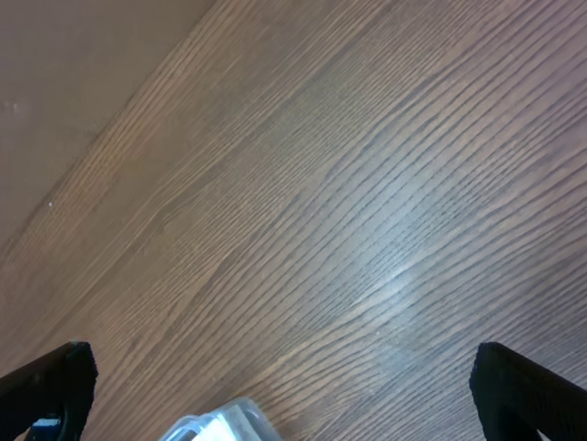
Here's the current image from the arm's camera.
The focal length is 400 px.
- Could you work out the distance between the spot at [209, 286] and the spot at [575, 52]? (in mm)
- 400mm
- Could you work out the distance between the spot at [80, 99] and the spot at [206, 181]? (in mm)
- 183mm
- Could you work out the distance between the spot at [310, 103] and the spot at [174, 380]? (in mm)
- 343mm
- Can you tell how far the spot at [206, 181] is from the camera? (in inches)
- 18in
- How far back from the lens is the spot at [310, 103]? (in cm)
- 41cm
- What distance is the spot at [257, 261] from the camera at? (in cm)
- 42cm
